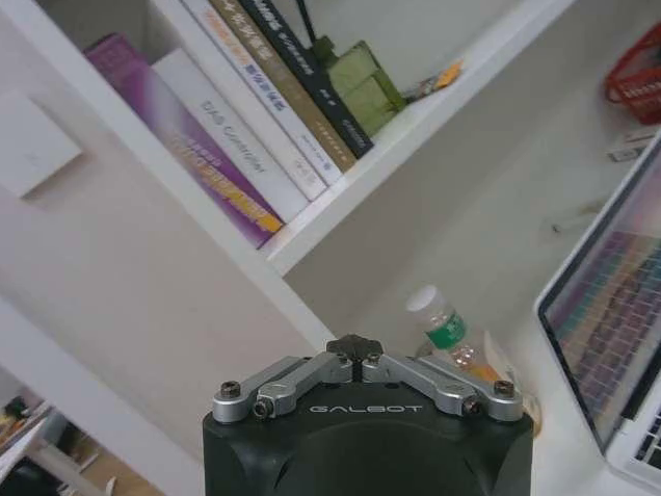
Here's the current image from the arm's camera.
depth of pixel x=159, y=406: 0.589 metres
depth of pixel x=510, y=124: 0.649 metres
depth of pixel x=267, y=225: 0.390 metres
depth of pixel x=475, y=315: 0.639 metres
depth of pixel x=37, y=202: 0.504 metres
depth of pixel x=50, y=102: 0.488 metres
